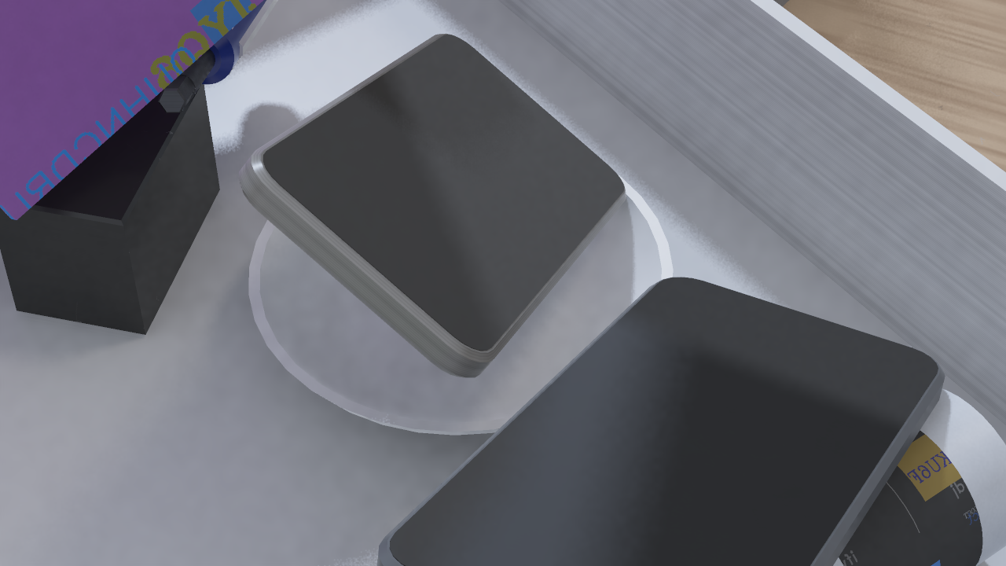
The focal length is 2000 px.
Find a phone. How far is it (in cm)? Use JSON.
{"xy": [438, 200], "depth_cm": 47.3}
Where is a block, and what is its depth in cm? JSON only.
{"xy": [116, 222], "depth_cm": 52.1}
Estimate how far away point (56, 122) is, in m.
0.51
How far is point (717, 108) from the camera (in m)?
0.57
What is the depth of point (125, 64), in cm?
50.9
